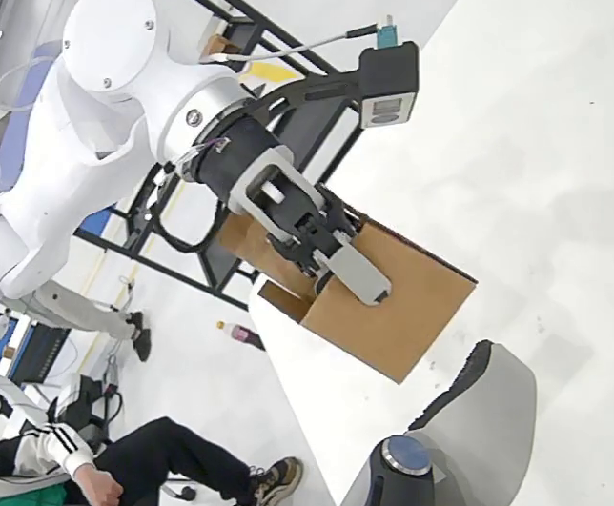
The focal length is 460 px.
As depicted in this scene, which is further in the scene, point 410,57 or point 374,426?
point 374,426

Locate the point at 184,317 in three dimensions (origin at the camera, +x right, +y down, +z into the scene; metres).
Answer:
(-0.773, 0.402, 2.707)

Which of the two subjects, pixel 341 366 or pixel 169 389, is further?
pixel 169 389

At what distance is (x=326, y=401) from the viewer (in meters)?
0.535

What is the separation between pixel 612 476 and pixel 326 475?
10.20 inches

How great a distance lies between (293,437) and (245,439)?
271mm

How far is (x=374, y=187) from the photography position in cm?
64.8

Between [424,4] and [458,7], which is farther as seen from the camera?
[424,4]

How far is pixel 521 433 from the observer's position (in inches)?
3.43

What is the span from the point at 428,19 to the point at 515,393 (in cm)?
228.7

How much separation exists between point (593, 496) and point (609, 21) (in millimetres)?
403

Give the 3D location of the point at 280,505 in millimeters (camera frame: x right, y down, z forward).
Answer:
(-83, 814, 1401)

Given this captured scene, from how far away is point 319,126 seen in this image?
150.2 cm

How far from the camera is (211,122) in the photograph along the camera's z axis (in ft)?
1.008

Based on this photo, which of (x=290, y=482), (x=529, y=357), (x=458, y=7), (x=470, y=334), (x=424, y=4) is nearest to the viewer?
(x=529, y=357)

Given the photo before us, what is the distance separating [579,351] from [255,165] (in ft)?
0.885

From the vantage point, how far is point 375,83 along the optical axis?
32.1 centimetres

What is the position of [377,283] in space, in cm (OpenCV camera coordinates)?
(4.1, 2.1, 31.6)

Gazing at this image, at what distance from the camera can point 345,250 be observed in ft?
0.998

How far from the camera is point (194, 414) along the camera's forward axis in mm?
2100

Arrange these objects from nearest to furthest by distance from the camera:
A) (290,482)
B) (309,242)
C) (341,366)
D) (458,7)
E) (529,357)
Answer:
(309,242) → (529,357) → (341,366) → (458,7) → (290,482)

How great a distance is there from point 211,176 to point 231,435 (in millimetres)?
1718

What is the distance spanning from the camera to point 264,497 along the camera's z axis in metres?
1.386
